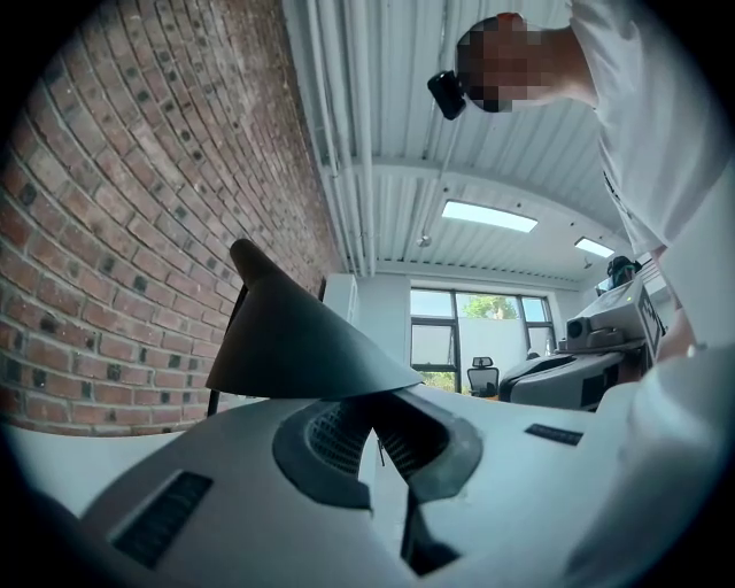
Check whether the distance from the camera to the point at x=325, y=147 exceeds 310 centimetres. Write 1 for yes and 0 for no.
0
distance camera the point at x=271, y=195
About 79 centimetres.
How far does the camera sit from the point at x=354, y=190?
It's 151 centimetres away.
Work out how far the point at x=451, y=340 is from the camera's viewpoint.
Around 309 centimetres.
Estimate the real-world distance between the point at x=481, y=226 and the point at x=354, y=190.
197 centimetres
I need to know: is the point at x=446, y=211 nearer the camera than the point at x=481, y=226 is? Write 1 for yes and 0 for no.
1
In three-dimensional space, how far apart are the point at x=325, y=147 and the point at x=489, y=322?
Around 399 centimetres, point to point.
What's the depth to the point at x=489, y=322?
Approximately 316 centimetres.
